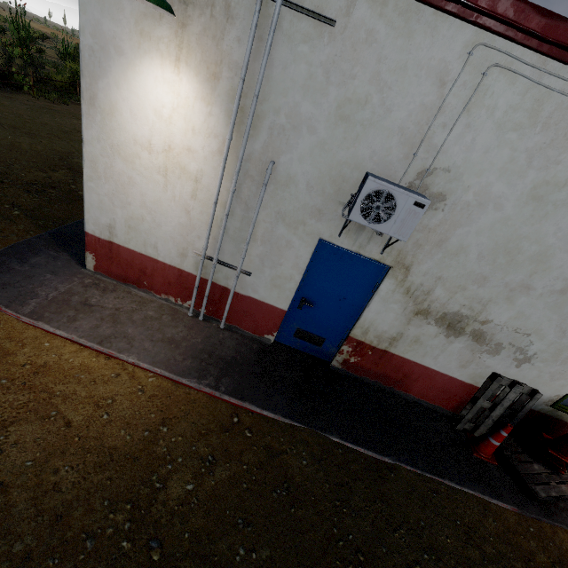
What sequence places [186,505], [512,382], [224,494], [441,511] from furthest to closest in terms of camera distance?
[512,382], [441,511], [224,494], [186,505]

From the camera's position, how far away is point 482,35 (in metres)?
2.82

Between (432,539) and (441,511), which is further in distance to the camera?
(441,511)

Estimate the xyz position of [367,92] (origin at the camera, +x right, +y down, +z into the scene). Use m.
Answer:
(0.94, -2.15, 3.20)

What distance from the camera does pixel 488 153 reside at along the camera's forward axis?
129 inches

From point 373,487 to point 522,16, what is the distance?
536 centimetres

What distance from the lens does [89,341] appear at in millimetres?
3998

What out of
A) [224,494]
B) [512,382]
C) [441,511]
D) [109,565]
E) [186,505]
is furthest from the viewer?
[512,382]

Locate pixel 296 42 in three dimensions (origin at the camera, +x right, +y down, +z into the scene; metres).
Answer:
(0.14, -2.63, 3.09)

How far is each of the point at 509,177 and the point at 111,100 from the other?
506cm

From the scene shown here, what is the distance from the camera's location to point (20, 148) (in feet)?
27.2

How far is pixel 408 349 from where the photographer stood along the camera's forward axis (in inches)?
188

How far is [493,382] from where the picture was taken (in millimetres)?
4609

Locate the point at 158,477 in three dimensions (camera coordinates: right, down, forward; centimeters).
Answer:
(-133, 205, 302)

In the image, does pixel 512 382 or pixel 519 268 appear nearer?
pixel 519 268

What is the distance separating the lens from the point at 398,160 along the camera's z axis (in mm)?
3469

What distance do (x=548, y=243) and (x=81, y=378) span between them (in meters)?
6.20

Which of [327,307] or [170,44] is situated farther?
[327,307]

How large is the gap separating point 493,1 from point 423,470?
218 inches

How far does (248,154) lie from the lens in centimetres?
373

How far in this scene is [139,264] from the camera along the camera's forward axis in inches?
192

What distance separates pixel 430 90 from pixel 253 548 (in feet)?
16.7

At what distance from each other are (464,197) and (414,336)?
87.8 inches
